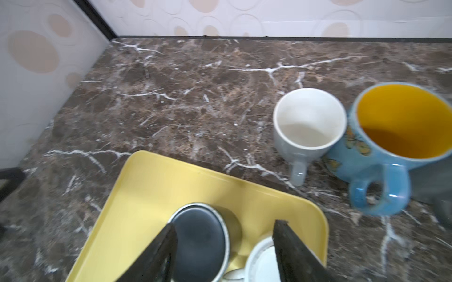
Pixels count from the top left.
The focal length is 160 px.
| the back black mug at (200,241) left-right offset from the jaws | Left: 2.6 cm |
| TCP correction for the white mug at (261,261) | Right: 3.8 cm / down: 9.0 cm |
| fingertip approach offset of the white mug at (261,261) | 3.0 cm |
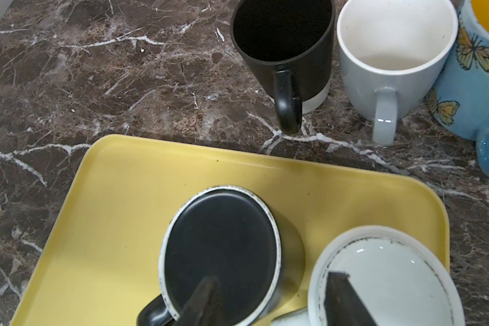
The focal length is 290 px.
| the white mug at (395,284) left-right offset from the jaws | Right: 6.9 cm |
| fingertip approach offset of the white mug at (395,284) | 4.1 cm |
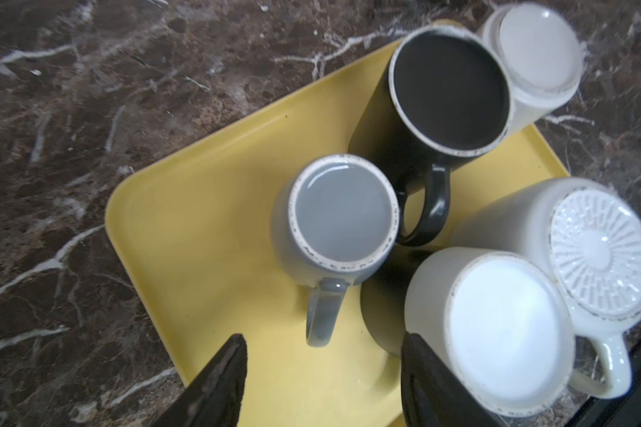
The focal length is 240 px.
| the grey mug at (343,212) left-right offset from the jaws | Right: 1.0 cm |
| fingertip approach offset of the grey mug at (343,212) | 4.0 cm |
